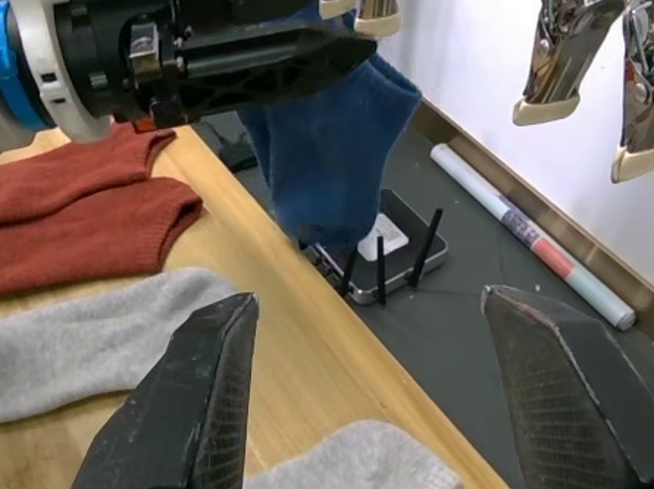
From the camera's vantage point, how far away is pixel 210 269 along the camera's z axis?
0.41m

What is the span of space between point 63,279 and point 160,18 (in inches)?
9.89

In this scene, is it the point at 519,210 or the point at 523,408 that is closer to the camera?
the point at 523,408

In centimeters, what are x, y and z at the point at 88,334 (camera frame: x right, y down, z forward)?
(-15.3, 5.8, 36.5)

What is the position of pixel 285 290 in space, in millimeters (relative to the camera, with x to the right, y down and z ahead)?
(-29, 32, 402)

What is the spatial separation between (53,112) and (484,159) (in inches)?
51.11

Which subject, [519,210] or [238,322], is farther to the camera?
[519,210]

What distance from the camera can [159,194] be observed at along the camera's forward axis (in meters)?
0.45

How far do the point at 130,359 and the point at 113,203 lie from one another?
147 millimetres

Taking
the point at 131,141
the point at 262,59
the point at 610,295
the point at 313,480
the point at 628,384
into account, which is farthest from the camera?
the point at 610,295

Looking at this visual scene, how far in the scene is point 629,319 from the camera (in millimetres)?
1209

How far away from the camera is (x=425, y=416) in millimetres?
330

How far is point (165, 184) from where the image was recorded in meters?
0.45

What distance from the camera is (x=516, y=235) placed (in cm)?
133.6

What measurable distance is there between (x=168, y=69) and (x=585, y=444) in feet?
0.58

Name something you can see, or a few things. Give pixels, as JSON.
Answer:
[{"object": "clipped blue socks", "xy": [329, 147]}]

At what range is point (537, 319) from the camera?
82 mm

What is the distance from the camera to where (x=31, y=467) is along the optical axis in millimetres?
312
